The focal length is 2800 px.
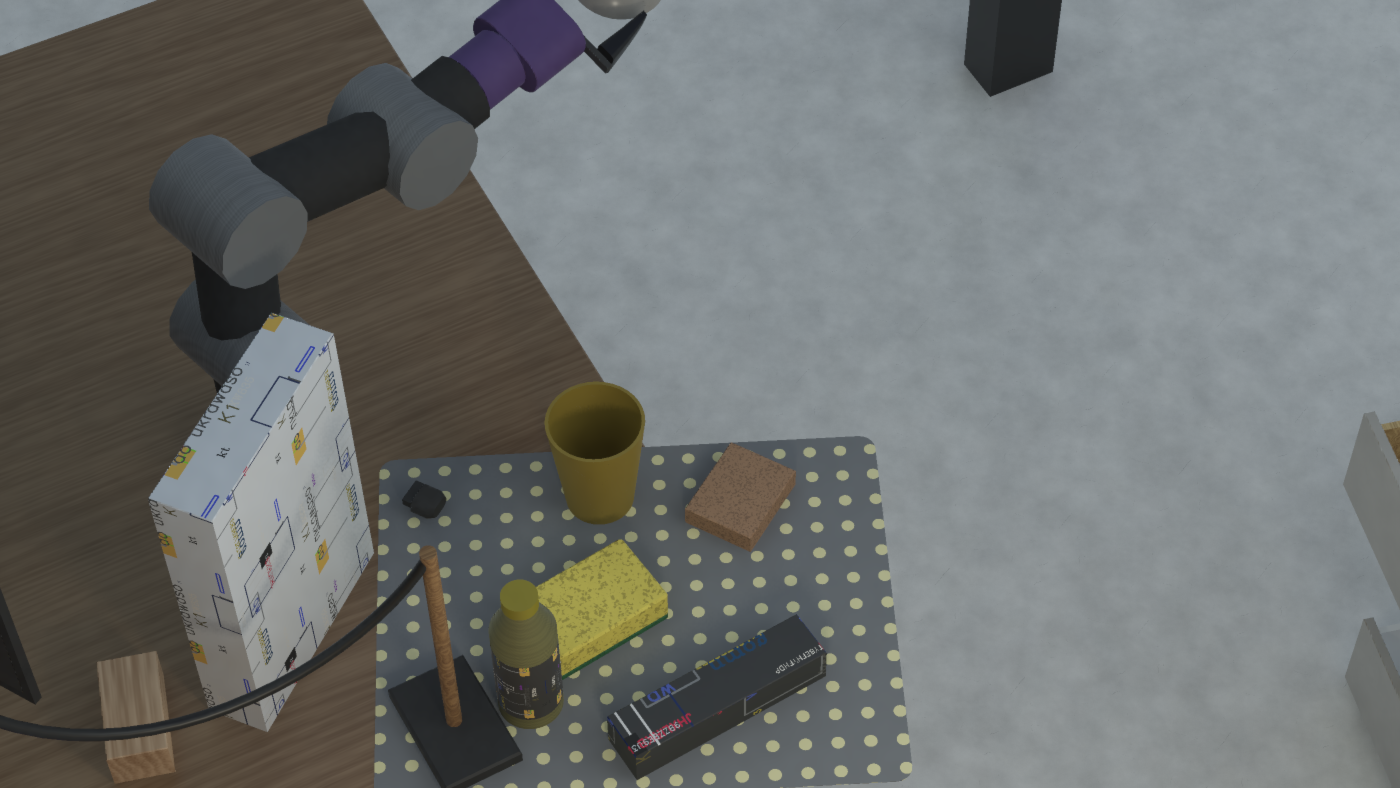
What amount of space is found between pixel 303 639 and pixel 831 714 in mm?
439

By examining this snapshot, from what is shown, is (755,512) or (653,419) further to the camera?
(653,419)

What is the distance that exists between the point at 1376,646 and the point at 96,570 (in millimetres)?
1536

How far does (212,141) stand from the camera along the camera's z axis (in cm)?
222.9

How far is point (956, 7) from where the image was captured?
4042 millimetres

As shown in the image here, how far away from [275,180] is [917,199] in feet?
5.636

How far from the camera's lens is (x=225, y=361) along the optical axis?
7.563 ft

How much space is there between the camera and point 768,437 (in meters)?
3.577

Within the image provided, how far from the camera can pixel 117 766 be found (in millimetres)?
2250

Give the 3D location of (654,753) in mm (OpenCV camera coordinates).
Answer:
(-37, 289, 2249)

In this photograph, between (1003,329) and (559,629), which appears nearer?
(559,629)

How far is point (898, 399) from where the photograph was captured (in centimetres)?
361.2

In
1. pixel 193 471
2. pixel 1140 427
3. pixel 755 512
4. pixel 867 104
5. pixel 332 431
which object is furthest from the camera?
pixel 867 104

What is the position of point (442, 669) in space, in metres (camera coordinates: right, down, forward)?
(-0.203, 0.217, 2.211)

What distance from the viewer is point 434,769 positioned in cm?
225.9

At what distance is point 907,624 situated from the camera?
3.403m

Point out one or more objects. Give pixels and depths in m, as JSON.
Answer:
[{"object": "bottle", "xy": [526, 658], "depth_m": 2.210}, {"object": "plug", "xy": [424, 500], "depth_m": 2.415}]

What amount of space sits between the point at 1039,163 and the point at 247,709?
1.875m
